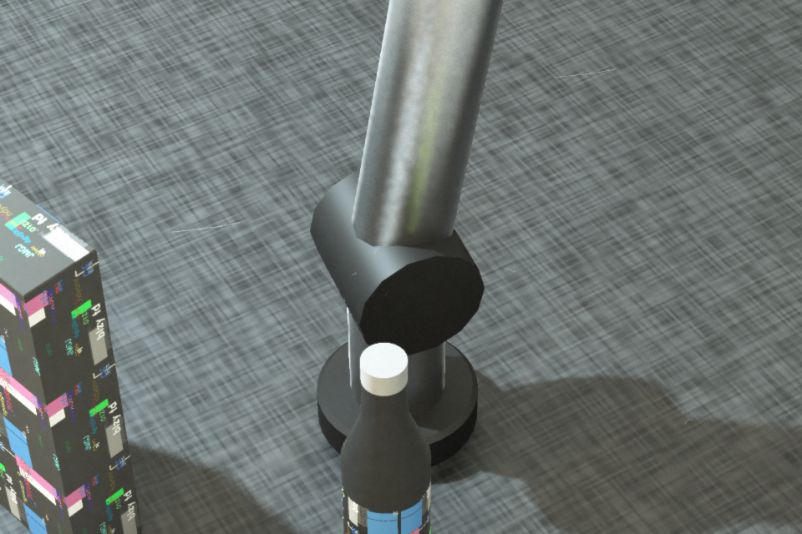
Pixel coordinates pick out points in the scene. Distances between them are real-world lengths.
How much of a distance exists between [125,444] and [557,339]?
38.2cm

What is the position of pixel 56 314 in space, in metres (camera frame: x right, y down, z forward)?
(-0.216, 0.030, 1.213)

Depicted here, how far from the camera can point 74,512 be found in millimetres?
1337

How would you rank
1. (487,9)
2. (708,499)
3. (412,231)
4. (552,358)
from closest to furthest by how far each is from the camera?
(487,9)
(412,231)
(708,499)
(552,358)

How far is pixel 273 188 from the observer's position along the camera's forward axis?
5.493ft

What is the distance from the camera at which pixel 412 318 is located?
134.4cm

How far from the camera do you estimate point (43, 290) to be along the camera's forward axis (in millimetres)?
1192

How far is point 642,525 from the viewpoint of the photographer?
1.41 m

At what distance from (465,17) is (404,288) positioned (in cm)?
21.3

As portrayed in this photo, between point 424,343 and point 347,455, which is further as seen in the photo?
point 424,343

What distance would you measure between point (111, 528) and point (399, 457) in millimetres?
249

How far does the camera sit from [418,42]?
47.77 inches

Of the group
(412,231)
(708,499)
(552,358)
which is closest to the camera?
(412,231)

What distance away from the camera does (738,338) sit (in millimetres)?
1546

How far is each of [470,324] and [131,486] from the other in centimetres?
32.7

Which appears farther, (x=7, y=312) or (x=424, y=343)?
(x=424, y=343)

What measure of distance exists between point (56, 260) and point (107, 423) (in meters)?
0.16

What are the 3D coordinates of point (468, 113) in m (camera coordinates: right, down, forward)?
(0.044, -0.100, 1.256)

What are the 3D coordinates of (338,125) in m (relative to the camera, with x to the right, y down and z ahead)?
(-0.056, -0.127, 1.733)

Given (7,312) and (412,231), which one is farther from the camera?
(412,231)

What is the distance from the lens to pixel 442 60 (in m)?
1.22

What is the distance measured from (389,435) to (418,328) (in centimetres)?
12.8

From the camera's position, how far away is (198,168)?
169.4 centimetres
